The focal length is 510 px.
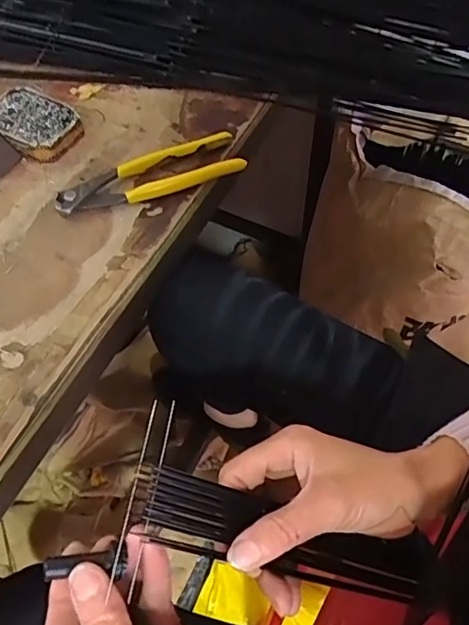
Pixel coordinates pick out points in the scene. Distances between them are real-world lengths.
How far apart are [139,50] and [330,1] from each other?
0.730 ft

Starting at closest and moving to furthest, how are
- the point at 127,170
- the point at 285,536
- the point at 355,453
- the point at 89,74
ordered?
the point at 285,536
the point at 355,453
the point at 127,170
the point at 89,74

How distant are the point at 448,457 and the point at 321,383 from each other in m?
0.149

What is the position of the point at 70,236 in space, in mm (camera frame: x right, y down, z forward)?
(-138, -64, 428)

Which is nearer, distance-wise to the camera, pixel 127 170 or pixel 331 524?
pixel 331 524

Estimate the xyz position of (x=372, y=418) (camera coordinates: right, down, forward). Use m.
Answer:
(0.120, 0.092, 0.446)

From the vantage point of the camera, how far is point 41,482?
1016 mm

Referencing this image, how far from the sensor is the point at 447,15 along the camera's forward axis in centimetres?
49.5

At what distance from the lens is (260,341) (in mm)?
449

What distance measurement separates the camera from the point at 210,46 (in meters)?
0.512

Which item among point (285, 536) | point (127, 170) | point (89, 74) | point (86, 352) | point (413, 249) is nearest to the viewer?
point (285, 536)

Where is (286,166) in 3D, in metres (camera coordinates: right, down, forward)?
(0.096, -0.270, 0.934)

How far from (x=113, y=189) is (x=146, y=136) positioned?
0.242 ft

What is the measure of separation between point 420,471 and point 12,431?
26.2cm

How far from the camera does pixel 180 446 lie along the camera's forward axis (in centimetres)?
97.9

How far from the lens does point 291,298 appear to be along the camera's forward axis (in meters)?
0.464

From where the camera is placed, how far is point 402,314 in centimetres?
71.2

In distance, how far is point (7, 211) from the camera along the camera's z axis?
1.451 feet

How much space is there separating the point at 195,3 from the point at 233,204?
573mm

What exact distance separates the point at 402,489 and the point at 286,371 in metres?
0.174

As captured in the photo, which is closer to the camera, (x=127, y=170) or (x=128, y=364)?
(x=127, y=170)

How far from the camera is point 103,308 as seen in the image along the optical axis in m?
0.394

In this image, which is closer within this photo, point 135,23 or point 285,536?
point 285,536
